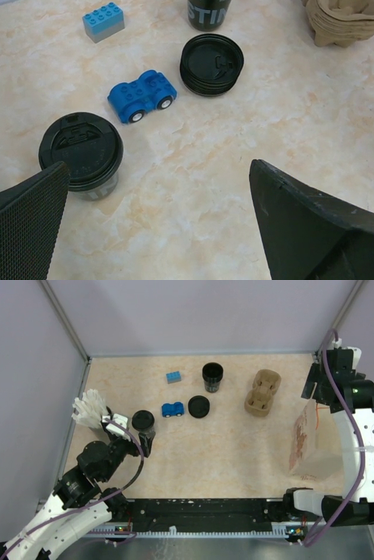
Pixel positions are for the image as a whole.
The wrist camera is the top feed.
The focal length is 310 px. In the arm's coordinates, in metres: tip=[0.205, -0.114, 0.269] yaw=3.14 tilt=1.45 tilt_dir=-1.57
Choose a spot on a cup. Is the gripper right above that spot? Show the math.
Cup: at (81, 157)
Going straight down, the gripper lands at: (161, 263)
Error right in the picture ≈ -0.083 m
Error up in the picture ≈ 0.086 m
Picture right, in the arm's axes = (cos(yaw), sin(yaw)) = (cos(3.14), sin(3.14)) = (-1.000, 0.002)
Picture up, in the arm's axes = (-sin(yaw), cos(yaw)) = (-0.002, -1.000)
Move = error right × picture right + error up × picture up = -0.083 × (-1.000, 0.002) + 0.086 × (-0.002, -1.000) = (0.083, -0.086) m
Goal = tip + move = (0.205, -0.114) + (0.083, -0.086) = (0.288, -0.200) m
Length of the move = √(0.083² + (-0.086)²) = 0.120 m
Lined up (within 0.02 m)? 0.120 ≥ 0.02, so no
